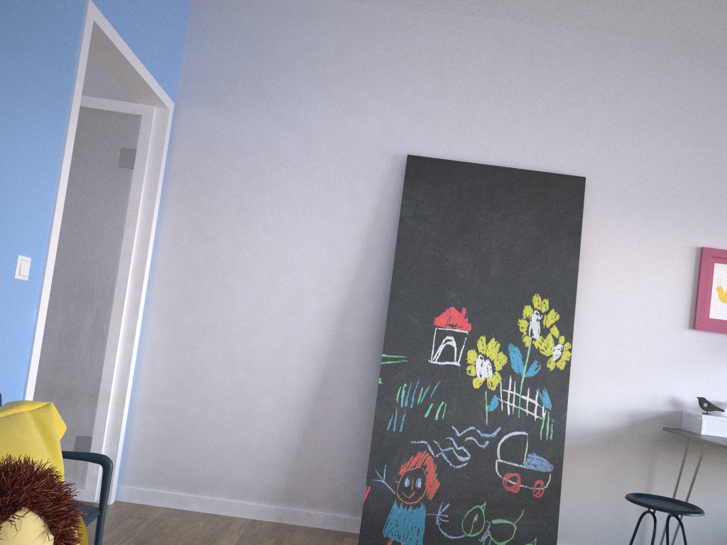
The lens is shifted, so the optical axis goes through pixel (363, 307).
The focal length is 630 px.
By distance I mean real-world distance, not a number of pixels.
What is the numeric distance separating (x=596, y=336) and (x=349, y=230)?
1.43 m

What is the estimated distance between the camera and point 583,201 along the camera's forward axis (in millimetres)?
3323

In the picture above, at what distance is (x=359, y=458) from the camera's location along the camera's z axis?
3298mm

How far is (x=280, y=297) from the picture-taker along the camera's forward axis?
132 inches

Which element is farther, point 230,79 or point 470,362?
point 230,79

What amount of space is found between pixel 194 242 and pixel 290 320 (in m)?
0.67

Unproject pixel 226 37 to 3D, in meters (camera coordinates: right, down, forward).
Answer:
(-0.75, -1.47, 3.44)

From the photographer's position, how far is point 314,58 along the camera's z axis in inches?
135

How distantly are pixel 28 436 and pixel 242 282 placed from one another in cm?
225

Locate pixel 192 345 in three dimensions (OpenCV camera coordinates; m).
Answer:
(-0.91, 0.20, 3.34)

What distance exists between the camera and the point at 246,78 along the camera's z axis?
3424 mm

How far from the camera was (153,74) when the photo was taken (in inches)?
121

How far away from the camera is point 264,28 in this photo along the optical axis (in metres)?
3.44

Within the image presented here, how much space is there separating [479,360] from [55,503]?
2571mm

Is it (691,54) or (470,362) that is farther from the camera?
(691,54)

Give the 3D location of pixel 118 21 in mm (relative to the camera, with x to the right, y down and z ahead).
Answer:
(-1024, -1196, 2633)

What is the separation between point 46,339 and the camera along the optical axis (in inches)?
127

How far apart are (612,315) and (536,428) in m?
0.75

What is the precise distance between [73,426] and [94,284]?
0.73m

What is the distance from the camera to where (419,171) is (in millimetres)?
3344
